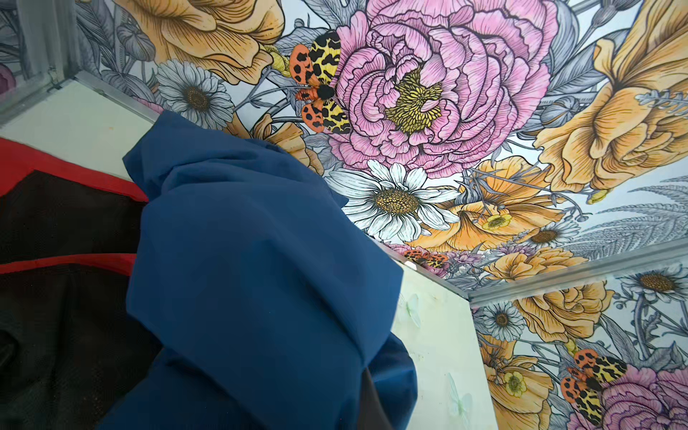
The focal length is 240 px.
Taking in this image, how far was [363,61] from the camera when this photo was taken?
0.364m

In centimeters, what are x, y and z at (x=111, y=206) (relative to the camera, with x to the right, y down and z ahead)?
(-29.9, -0.1, 32.1)

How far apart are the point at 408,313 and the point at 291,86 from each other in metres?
0.556

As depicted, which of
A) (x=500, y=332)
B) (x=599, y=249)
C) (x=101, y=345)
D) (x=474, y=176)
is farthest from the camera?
(x=500, y=332)

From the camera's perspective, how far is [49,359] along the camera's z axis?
178 mm

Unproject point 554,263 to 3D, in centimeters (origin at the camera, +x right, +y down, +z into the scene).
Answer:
(64.1, 15.5, 70.7)

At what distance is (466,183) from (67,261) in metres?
0.610

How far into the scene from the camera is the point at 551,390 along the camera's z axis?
0.654 m

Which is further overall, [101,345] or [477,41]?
[477,41]

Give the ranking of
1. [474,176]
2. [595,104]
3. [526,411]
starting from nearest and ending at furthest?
1. [595,104]
2. [474,176]
3. [526,411]

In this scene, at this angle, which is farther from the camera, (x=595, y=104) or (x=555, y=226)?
(x=555, y=226)

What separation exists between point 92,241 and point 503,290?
1.047 meters

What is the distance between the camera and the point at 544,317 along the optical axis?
72.8 cm

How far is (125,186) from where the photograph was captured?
1.129 ft

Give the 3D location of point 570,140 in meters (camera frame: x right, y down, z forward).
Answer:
(0.414, -0.111, 0.425)

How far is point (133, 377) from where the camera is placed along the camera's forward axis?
0.212 meters

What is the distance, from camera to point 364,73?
0.377 m

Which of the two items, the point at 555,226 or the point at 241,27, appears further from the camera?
the point at 555,226

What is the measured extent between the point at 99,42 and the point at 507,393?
122.4cm

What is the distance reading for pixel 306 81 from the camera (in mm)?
394

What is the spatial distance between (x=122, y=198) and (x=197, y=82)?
0.213 m

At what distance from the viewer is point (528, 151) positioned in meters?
0.449

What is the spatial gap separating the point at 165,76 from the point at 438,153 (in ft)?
1.661
